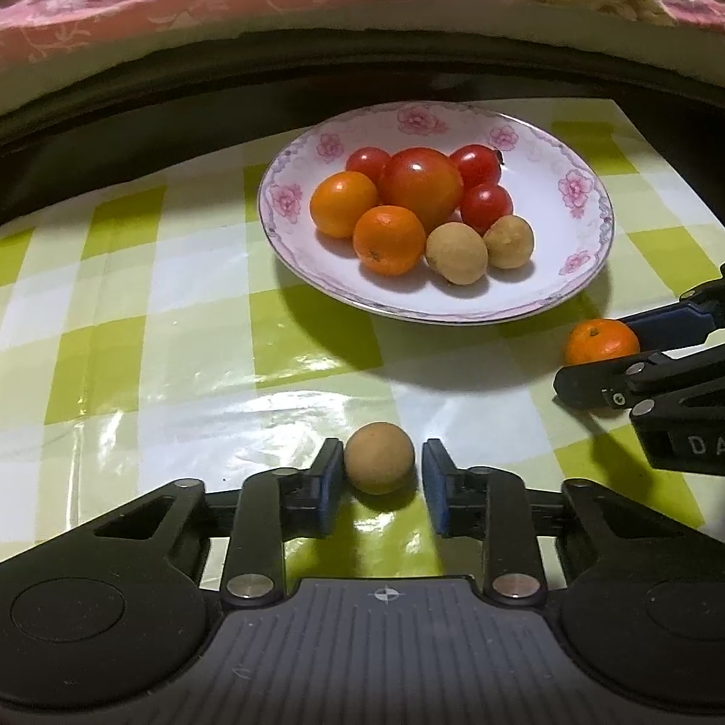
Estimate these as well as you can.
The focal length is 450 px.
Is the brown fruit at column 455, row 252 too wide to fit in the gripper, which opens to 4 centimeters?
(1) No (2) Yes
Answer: 1
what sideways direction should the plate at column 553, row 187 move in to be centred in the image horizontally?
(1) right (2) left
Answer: 2
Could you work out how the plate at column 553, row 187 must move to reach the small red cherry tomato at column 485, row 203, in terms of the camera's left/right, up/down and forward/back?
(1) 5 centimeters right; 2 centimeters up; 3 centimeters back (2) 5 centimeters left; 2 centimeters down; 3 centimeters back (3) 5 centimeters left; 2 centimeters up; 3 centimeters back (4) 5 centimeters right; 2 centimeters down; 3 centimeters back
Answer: 2
